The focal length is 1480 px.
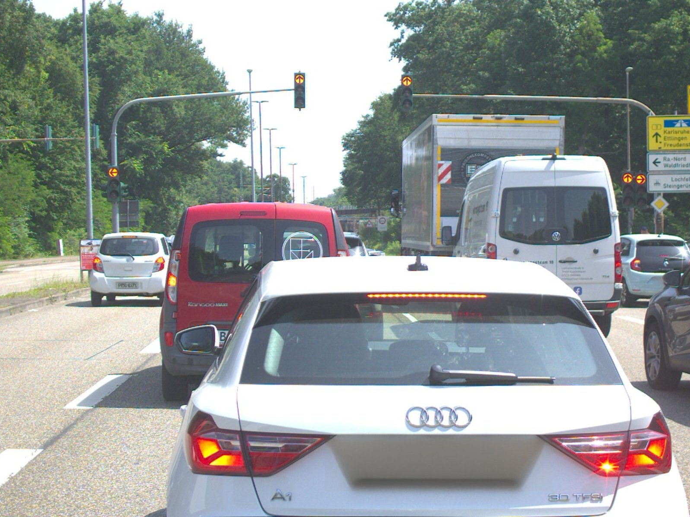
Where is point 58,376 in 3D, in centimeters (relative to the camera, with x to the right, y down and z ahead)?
(-305, 125, 1570)

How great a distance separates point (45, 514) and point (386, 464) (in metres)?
4.01

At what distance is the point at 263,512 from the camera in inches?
176

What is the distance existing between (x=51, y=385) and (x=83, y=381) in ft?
1.81

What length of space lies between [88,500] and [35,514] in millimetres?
430

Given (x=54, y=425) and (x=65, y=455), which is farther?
(x=54, y=425)

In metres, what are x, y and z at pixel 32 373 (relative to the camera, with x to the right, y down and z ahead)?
(-3.35, 1.23, 15.86)

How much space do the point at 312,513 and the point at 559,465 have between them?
77 centimetres

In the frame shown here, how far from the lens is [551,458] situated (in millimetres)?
4486

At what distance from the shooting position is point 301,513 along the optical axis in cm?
445

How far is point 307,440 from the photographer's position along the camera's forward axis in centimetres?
446

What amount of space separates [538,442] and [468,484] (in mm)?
256

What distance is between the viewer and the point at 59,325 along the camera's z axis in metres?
23.8

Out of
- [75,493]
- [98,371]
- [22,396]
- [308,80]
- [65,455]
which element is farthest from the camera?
[308,80]

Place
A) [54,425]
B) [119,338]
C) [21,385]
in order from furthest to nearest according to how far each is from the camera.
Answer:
1. [119,338]
2. [21,385]
3. [54,425]

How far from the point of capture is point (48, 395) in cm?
1385

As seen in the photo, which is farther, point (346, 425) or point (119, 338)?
point (119, 338)

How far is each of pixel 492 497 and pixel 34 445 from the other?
654cm

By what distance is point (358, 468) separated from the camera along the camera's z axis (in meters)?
4.43

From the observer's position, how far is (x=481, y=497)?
4467 millimetres

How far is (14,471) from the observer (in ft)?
30.6

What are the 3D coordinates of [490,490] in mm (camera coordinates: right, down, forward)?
(437, 696, 4460)

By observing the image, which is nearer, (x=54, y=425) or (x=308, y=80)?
(x=54, y=425)
